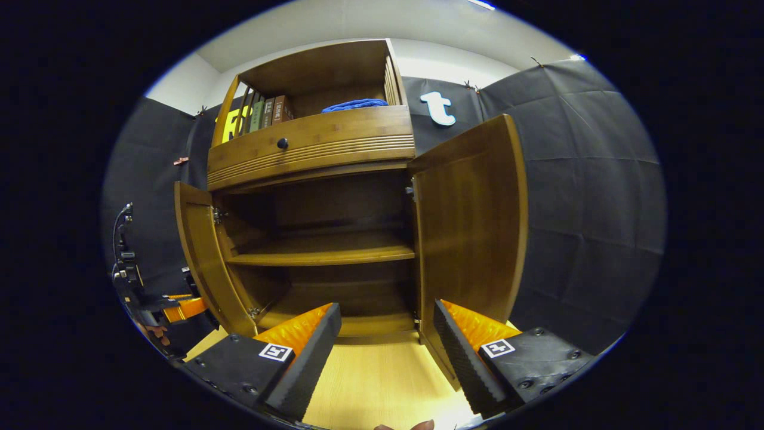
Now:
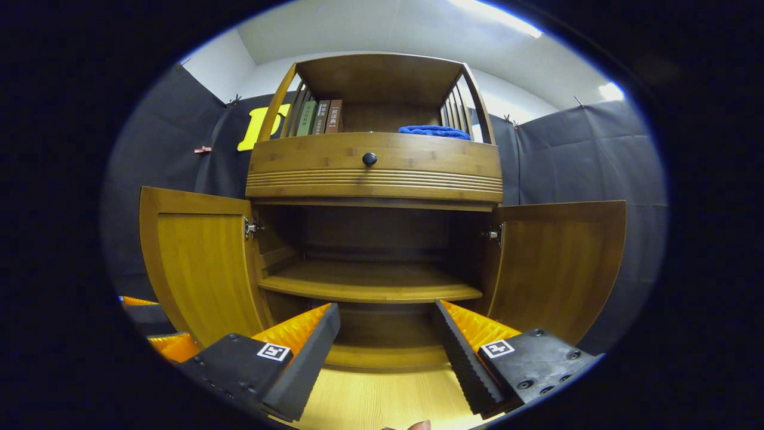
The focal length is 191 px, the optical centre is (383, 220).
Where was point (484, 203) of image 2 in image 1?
[396, 160]
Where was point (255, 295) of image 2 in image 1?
[229, 271]
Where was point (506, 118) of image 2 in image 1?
[466, 84]
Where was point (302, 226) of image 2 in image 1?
[269, 210]
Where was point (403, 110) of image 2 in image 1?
[347, 91]
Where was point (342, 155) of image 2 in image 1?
[266, 144]
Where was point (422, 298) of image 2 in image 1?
[353, 258]
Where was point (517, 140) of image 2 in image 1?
[480, 103]
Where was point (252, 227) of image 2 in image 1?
[216, 214]
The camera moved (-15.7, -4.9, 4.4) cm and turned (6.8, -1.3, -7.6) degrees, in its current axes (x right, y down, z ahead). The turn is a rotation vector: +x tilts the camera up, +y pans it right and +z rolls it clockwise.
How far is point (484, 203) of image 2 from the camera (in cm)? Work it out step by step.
Same point in image 1: (396, 160)
Lens distortion: too large to triangulate
Estimated depth: about 34.9 cm
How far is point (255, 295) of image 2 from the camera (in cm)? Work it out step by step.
Same point in image 1: (229, 271)
Lens distortion: too large to triangulate
Estimated depth: about 33.3 cm
